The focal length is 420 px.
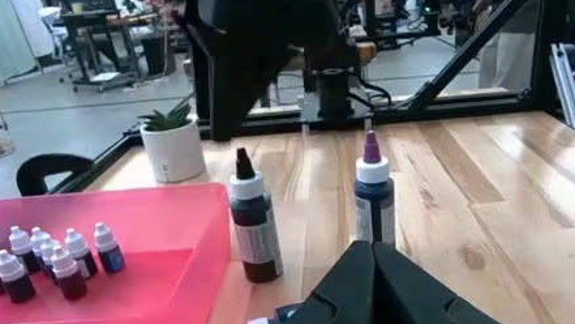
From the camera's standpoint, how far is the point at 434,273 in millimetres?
356

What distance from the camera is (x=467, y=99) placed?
30.31 inches

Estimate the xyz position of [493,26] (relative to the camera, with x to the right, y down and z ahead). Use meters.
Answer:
(0.351, -0.230, 0.696)

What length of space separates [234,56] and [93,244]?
0.968 ft

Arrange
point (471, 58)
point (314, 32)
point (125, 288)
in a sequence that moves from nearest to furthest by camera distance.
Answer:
point (314, 32) < point (125, 288) < point (471, 58)

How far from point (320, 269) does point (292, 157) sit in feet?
0.988

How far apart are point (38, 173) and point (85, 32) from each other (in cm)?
446.8

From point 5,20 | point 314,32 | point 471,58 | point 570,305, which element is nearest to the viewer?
point 314,32

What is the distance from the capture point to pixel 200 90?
333 millimetres

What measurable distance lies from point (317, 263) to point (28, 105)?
4.608m

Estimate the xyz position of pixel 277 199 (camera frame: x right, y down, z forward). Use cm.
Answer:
(-1.2, 4.8, 53.7)

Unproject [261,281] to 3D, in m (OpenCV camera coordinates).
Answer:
(-0.023, 0.108, 0.379)

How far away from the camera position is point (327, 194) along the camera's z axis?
1.751 ft

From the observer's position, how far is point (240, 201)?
0.338 metres

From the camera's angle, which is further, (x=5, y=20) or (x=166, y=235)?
(x=5, y=20)

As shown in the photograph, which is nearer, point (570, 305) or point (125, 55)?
point (570, 305)

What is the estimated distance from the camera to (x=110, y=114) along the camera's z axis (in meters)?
3.658

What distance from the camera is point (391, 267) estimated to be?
0.083 meters

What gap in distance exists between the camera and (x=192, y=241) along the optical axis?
45.2 cm

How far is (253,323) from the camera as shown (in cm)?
29.5

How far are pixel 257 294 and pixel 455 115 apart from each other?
0.543 meters

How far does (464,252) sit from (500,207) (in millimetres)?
103

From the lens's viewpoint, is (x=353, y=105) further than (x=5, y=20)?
No
